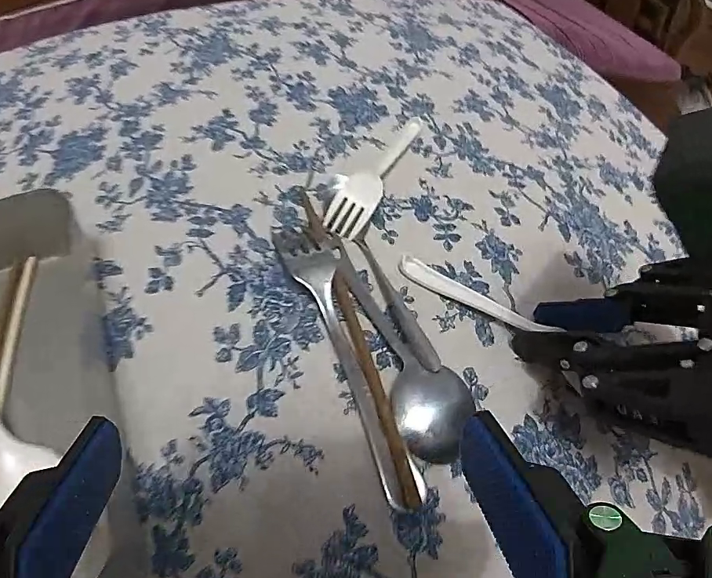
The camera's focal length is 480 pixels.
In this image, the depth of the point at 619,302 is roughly 0.226 m.
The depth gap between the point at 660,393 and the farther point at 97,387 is 0.053 m.
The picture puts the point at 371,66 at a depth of 0.435 m.
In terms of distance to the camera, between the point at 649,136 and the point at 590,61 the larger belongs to the point at 590,61.
